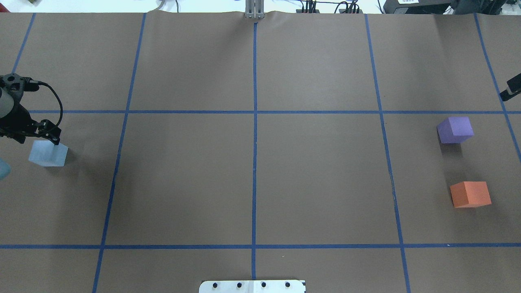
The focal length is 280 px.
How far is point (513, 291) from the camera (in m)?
0.73
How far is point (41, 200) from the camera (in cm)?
79.2
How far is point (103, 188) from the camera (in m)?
0.81
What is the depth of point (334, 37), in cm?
101.2
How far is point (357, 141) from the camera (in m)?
0.87
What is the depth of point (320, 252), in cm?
75.5
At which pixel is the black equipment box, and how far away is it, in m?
(483, 7), 1.149 m
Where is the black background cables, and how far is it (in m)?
(311, 5), 1.131 m
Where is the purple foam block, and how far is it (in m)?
(454, 130), 0.818 m
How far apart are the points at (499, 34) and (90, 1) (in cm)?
160.1
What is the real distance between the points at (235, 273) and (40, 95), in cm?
82.1
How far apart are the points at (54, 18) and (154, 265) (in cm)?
94.8
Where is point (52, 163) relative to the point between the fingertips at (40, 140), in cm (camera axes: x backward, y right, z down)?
-1.7, 2.3, 6.5
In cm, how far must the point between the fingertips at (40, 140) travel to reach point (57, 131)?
8.9
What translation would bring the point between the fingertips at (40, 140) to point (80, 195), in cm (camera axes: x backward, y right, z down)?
-1.0, 10.5, 15.3
